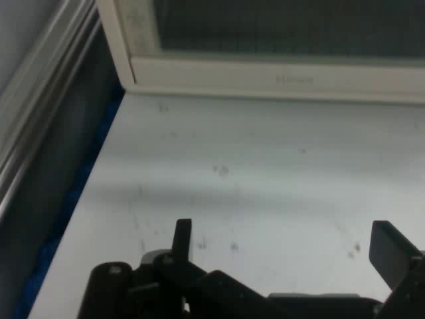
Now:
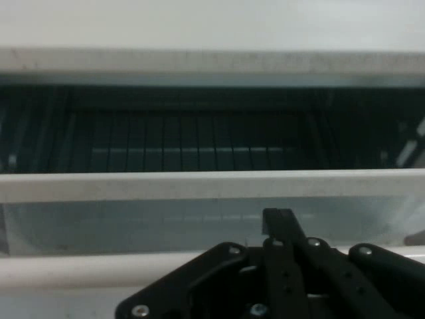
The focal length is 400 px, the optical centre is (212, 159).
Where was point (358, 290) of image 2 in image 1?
on the gripper
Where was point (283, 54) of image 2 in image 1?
out of view
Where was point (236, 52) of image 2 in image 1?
out of view
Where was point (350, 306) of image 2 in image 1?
on the gripper
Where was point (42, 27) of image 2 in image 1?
out of view
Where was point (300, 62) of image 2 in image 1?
out of view
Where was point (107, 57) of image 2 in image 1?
out of view
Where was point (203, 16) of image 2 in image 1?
out of view
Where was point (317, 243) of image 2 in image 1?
on the gripper
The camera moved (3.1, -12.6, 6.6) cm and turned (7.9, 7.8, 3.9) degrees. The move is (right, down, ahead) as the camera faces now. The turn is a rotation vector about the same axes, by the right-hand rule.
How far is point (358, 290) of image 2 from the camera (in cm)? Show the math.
Same point in image 1: it moves with the camera, so can't triangulate
Estimated depth: about 10.8 cm
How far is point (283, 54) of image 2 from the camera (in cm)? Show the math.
Same point in image 1: out of view, so can't triangulate
Estimated depth: about 24.2 cm
